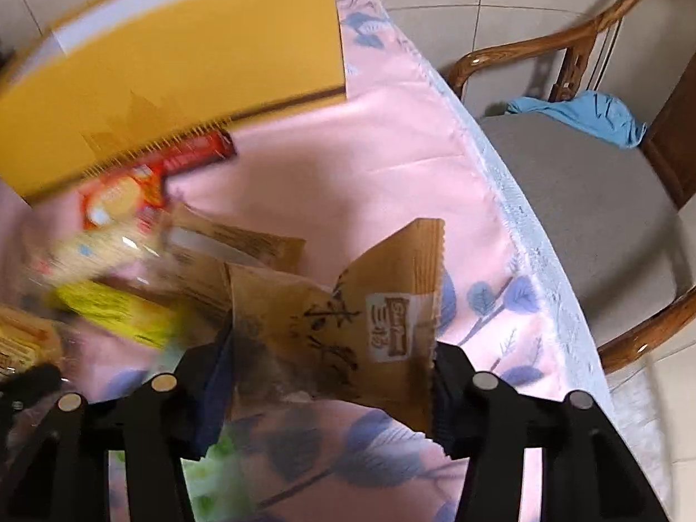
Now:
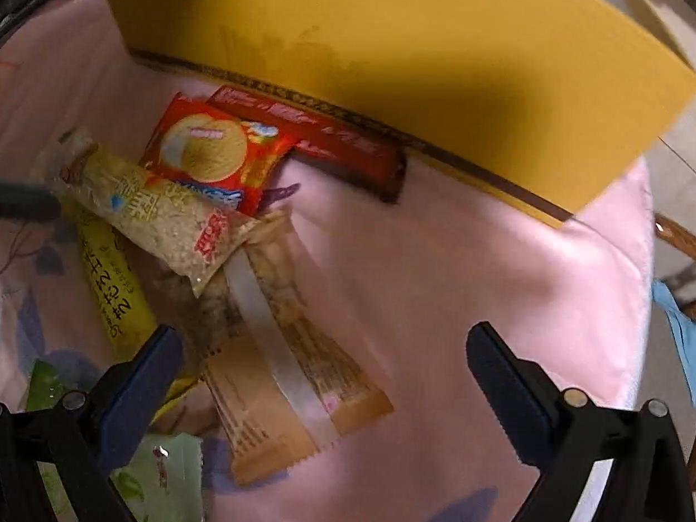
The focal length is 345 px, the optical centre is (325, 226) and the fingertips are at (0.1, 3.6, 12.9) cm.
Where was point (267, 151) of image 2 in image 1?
[151, 181]
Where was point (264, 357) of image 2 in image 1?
[217, 258]
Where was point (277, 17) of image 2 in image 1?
[111, 104]
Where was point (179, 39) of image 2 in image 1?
[57, 161]
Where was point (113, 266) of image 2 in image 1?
[104, 292]
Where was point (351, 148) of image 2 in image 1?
[195, 148]
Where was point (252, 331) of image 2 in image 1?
[202, 252]
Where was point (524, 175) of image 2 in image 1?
[297, 87]
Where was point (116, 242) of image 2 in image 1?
[96, 282]
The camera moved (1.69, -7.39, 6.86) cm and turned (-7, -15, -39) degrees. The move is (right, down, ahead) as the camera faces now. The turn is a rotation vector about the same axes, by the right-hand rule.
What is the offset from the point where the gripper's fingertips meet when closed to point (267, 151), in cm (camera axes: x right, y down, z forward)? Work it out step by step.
Same point in image 1: (151, 181)
Lens distortion: too large to triangulate
Depth ≈ 15.4 cm
Right of the camera ≈ -2.7 cm
Down from the camera ≈ -3.5 cm
Offset = (right, down, depth) − fingertips = (-2.7, -3.5, 15.4) − (0.1, 3.6, 12.9) = (-2.8, -7.1, 2.5) cm
Between the fingers? no
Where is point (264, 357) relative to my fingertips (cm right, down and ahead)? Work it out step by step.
Same point in image 1: (217, 258)
Lens distortion: small
With the camera's turn undone = (217, 258) rotated by (7, 15, 39) degrees = (321, 175)
Disparity in y = 175 − 357 = -182 px
Pixels from centre = 175 − 226 = -51 px
Depth = (focal length × move down − pixels from centre × move ahead) ÷ disparity = (345 × (-7.39) − (-51) × 6.86) ÷ (-182) = (-2549.55 − (-349.86)) ÷ (-182) = -2199.69 ÷ (-182) = 12.1 cm
Right of the camera ≈ -2.3 cm
Down from the camera ≈ 4.9 cm
Offset = (right, down, depth) − fingertips = (-2.3, 4.9, 12.1) − (0.1, 3.6, 12.9) = (-2.4, 1.3, -0.8) cm
Between the fingers? maybe
